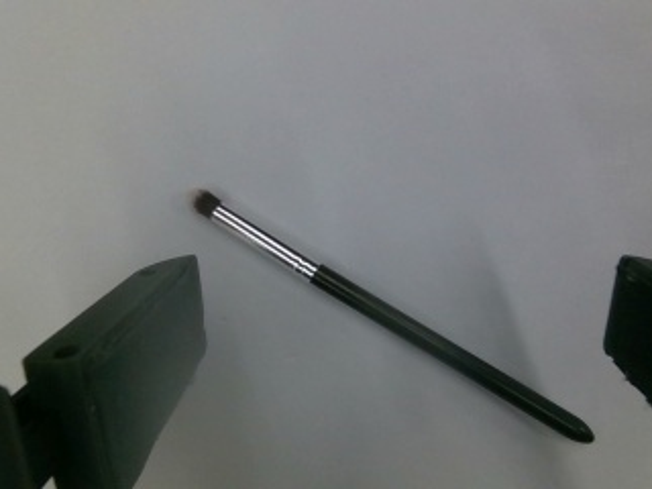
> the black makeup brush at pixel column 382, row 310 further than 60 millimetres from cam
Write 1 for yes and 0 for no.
1
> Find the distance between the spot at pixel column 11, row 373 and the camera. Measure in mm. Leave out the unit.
164
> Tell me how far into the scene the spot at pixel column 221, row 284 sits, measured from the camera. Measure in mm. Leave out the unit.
157
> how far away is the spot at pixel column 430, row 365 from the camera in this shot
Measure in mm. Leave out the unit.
145
